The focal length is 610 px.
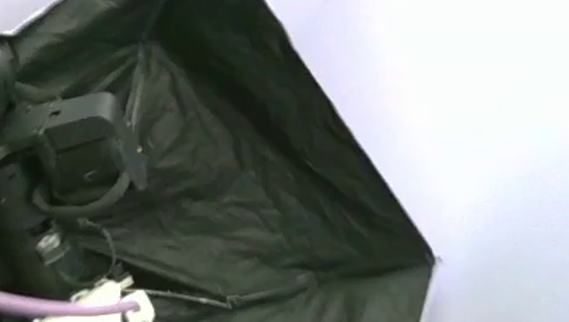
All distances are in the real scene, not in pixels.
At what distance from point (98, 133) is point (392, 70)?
533 millimetres

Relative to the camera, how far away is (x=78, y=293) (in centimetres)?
41.7

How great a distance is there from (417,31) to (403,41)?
22 millimetres

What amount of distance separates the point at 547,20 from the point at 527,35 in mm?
23

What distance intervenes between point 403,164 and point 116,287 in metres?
0.460

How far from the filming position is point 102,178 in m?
0.390

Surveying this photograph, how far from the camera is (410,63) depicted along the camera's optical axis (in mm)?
812

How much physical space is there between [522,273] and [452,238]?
0.293 ft

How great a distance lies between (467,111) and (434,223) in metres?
0.132

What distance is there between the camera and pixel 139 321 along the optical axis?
38.0 centimetres

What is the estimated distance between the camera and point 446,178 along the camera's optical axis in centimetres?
73.9

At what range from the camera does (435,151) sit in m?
0.757

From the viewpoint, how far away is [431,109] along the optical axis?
77.3cm

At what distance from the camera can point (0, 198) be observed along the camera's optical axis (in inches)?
14.78

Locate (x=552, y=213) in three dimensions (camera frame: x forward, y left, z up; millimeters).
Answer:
(638, -257, -53)

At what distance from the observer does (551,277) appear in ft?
2.063

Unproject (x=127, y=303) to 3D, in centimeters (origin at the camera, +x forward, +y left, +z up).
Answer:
(37.7, 10.1, -9.1)

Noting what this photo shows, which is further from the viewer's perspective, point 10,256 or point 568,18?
point 568,18

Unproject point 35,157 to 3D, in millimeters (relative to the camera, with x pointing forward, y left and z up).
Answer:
(379, 163, 3)
